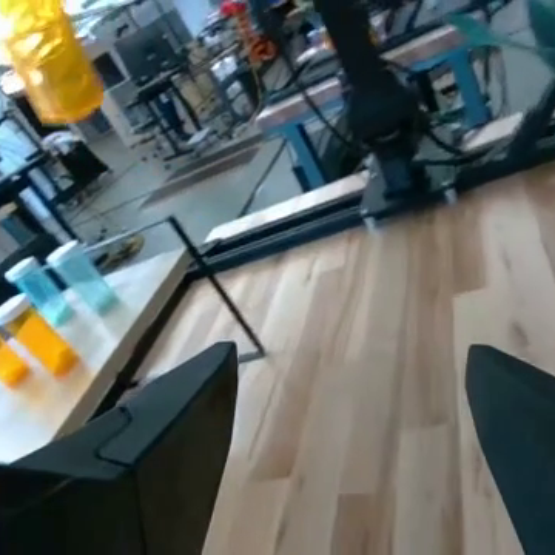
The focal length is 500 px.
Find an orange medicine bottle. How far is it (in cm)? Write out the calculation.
Location: (16, 316)
Edge pixels: (4, 304), (69, 369)
Apparent size = sqrt((69 - 4)**2 + (369 - 304)**2) = 92 px
Actual size ~ 6.6 cm
Depth = focal length * actual size / apparent size = 500 * 6.6 / 92 = 35.9 cm
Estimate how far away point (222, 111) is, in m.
5.293
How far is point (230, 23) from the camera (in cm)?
501.4
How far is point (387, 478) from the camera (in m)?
0.350
